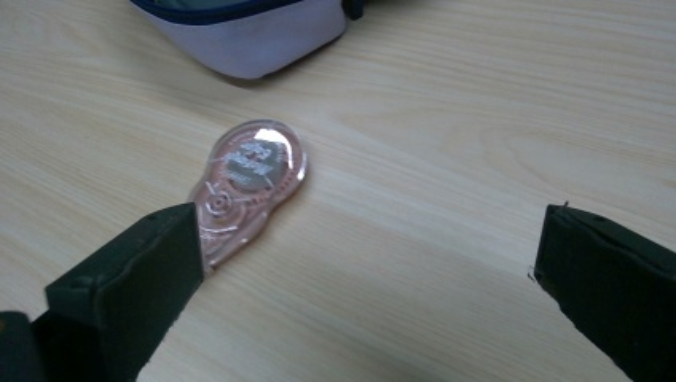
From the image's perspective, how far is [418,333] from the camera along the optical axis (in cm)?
13.8

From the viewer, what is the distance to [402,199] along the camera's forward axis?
16.8 cm

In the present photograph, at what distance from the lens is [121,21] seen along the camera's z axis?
0.278 meters

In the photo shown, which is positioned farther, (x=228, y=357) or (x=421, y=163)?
(x=421, y=163)

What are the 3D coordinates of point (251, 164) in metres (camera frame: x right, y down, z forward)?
(-0.044, -0.013, 0.177)

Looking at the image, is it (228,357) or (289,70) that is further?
(289,70)

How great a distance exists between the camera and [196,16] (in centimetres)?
18.4

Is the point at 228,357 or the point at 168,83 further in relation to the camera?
the point at 168,83

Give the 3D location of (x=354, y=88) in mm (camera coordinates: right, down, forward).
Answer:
(10, -62, 209)

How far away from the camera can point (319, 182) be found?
17.9cm

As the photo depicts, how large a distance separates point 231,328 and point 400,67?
0.565ft

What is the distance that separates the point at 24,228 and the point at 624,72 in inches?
13.41

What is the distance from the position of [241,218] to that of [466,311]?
10.6 centimetres

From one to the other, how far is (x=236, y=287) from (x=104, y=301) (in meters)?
0.105

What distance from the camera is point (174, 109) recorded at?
0.719 ft

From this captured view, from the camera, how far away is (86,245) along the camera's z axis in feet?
0.580

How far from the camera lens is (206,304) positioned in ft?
0.504

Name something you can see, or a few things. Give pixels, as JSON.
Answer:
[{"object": "clear pink teardrop-shaped tape dispenser", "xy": [247, 187]}]
